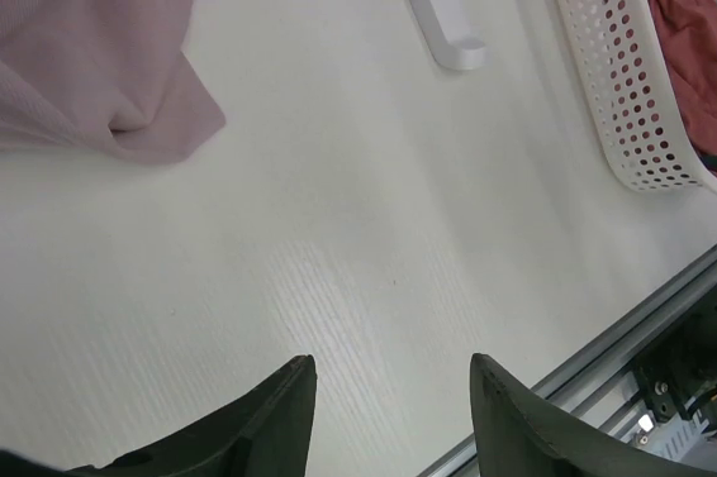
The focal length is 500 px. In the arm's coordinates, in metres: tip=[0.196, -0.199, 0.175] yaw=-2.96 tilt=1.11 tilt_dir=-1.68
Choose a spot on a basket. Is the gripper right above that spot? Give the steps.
Basket: pixel (650, 152)
Spot straight below the gripper: (252, 374)
Offset right in the picture ~ 0.309 m
Offset up in the picture ~ 0.187 m
Picture right, in the arm's axes = (cos(yaw), sin(yaw)) = (cos(-2.96), sin(-2.96)) = (-0.984, -0.181)
Picture up, in the arm's axes = (-sin(yaw), cos(yaw)) = (0.181, -0.984)
Move = offset right * picture right + offset up * picture up = 0.309 * (-0.984, -0.181) + 0.187 * (0.181, -0.984) = (-0.270, -0.240) m
Target = tip + move = (0.196, -0.199) + (-0.270, -0.240) = (-0.074, -0.439) m
Distance to move = sqrt((-0.270)**2 + (-0.240)**2) = 0.361 m
Lined up (within 0.02 m)? 0.361 >= 0.02, so no
